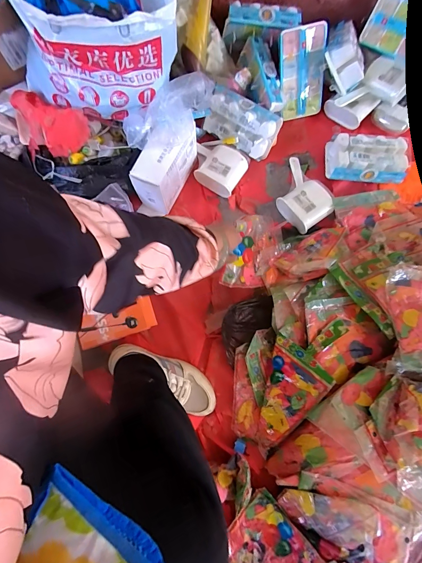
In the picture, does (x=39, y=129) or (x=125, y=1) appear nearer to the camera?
(x=125, y=1)

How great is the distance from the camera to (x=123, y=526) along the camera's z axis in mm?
222

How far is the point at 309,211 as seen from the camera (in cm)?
70.1

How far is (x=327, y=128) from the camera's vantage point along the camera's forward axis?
2.584 feet

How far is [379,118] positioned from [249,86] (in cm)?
35.7

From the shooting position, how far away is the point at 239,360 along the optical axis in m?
0.66

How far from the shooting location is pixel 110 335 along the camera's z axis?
25.90 inches

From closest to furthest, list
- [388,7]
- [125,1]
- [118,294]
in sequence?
[118,294] → [125,1] → [388,7]

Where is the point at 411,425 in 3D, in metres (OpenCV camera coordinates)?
(0.368, 0.263, 0.549)

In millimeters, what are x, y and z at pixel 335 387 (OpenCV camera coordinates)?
(256, 219, 616)

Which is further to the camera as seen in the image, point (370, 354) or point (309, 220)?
point (309, 220)

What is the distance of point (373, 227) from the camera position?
2.307 ft

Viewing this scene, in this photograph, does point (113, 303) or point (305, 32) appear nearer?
point (113, 303)

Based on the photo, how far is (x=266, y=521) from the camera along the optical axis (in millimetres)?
570

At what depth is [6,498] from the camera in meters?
0.17

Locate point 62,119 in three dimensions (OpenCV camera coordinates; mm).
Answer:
(-296, -321, 595)

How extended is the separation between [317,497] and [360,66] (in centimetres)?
91.2

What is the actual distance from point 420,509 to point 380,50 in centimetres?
98.4

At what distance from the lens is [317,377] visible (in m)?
0.60

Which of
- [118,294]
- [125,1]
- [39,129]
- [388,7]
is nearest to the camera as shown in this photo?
[118,294]

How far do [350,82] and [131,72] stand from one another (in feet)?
1.68

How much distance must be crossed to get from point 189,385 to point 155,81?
1.975 feet

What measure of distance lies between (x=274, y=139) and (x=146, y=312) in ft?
1.73
